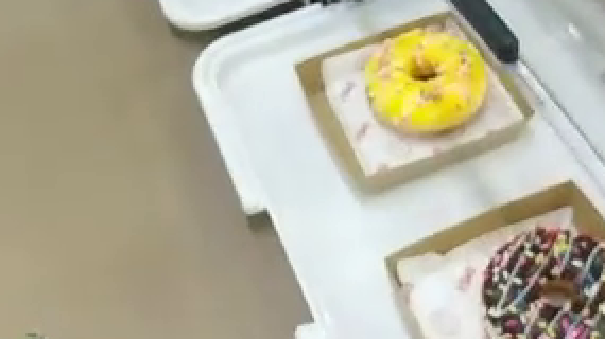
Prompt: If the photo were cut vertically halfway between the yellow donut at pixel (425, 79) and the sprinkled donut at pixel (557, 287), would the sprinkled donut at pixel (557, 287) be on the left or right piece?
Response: right

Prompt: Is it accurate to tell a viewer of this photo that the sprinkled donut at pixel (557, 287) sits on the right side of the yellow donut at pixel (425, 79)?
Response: yes

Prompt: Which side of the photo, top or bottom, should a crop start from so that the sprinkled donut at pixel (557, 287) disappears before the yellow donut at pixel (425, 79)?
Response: bottom

